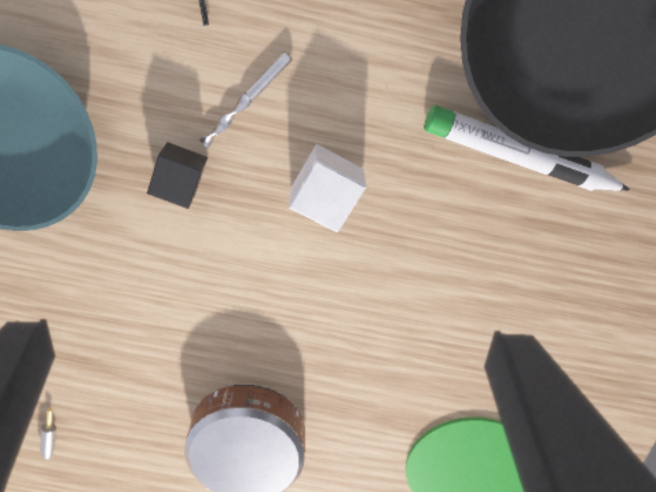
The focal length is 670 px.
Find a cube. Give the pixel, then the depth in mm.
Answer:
[176, 175], 384 mm

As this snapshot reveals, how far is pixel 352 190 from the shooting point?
15.05 inches

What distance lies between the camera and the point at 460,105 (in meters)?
0.396

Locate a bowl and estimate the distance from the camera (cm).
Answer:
(594, 33), 37.6 cm

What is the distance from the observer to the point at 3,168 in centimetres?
40.4

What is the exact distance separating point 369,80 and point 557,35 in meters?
0.104

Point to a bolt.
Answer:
(202,3)

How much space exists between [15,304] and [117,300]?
7.2cm

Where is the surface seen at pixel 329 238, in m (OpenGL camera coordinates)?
(0.001, 0.005, -0.431)

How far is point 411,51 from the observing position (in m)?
0.382

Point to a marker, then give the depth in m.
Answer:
[516,153], 0.392 m

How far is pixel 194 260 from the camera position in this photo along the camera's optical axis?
1.433 ft

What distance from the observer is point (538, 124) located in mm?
378

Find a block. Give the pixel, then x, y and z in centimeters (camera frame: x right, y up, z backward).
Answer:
[328,188], at (0.0, 3.2, -38.2)

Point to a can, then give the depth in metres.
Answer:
(246, 443), 0.458 metres

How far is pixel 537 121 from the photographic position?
378 millimetres

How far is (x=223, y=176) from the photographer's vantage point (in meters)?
0.412

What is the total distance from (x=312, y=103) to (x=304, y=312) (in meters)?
0.142

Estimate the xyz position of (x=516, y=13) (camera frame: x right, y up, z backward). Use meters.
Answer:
(0.101, 0.125, -0.371)
